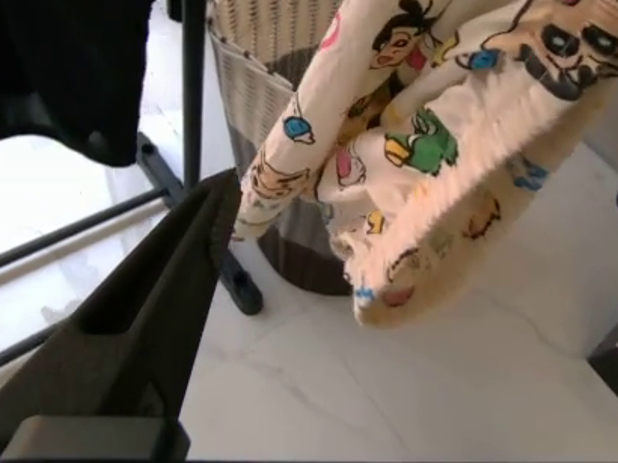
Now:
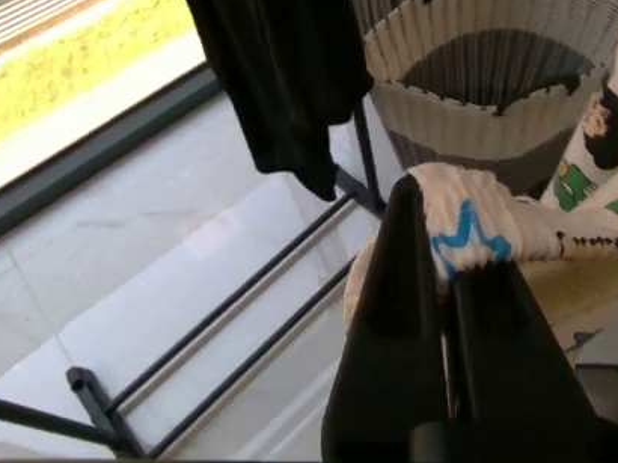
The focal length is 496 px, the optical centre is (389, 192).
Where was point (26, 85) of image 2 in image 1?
out of view
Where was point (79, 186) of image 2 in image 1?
out of view
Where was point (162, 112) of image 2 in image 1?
out of view
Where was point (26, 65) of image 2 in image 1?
out of view
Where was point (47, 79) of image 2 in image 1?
out of view
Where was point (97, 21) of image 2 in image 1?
out of view
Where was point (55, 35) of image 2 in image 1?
out of view
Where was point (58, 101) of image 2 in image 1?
out of view
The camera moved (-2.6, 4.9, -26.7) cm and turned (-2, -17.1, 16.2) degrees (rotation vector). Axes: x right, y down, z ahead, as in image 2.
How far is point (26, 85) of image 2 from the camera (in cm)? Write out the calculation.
Match in image 1: out of view, so can't triangulate
Depth ≈ 193.1 cm
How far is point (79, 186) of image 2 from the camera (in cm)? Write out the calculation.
Match in image 1: out of view, so can't triangulate
Depth ≈ 131.1 cm
